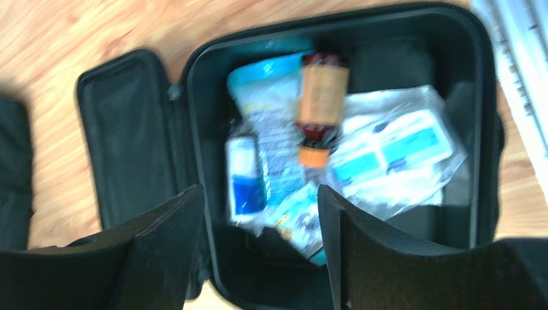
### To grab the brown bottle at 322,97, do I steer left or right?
right

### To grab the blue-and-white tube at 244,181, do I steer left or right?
left

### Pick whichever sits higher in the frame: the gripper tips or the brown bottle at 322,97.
the brown bottle at 322,97

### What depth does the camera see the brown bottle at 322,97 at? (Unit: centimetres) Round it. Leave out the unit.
24

